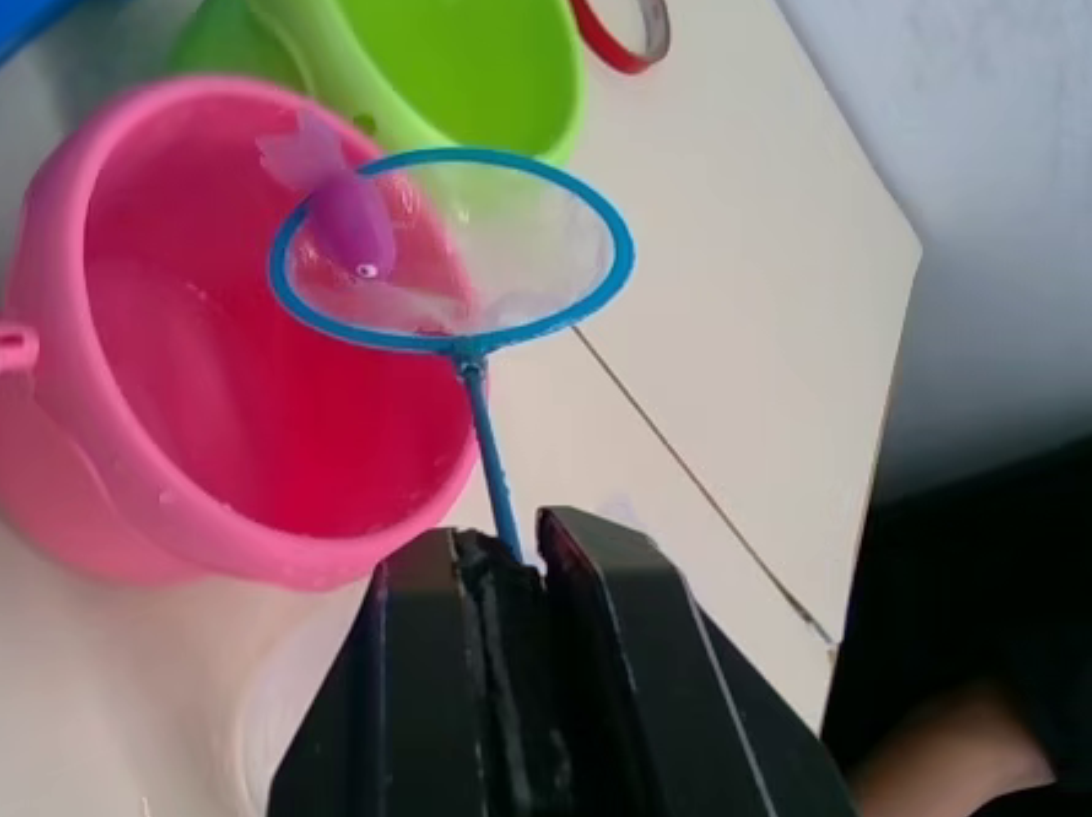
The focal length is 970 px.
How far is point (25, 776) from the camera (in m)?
0.24
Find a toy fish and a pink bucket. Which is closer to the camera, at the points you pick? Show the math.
Toy fish: pixel (347, 214), depth ≈ 19.9 cm
Pink bucket: pixel (280, 460), depth ≈ 27.9 cm
Comparison: 19.9 < 27.9
Answer: toy fish
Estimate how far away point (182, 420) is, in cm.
26.8
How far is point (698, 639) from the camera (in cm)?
6.8
